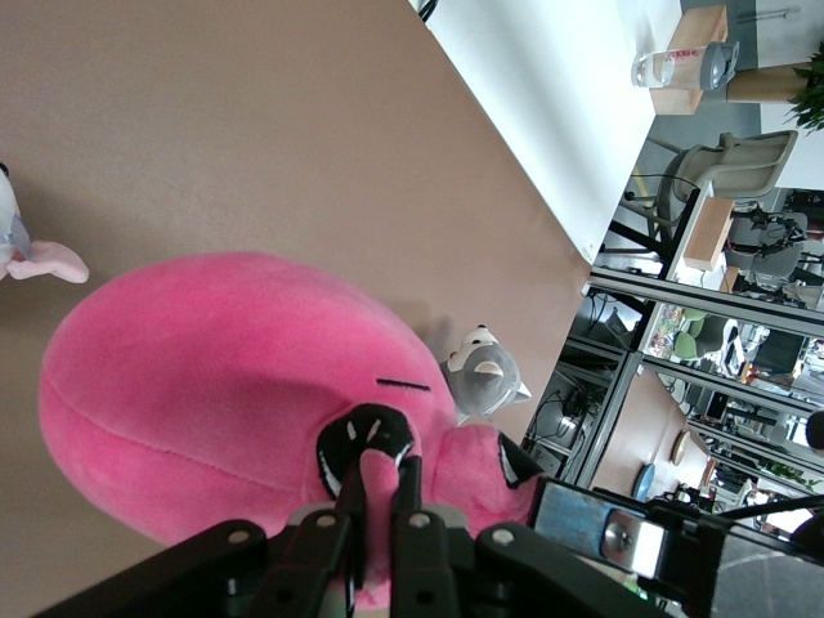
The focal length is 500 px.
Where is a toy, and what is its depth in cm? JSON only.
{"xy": [233, 374], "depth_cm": 18.1}
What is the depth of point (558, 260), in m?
1.025
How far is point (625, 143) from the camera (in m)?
1.108
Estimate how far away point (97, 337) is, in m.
0.179
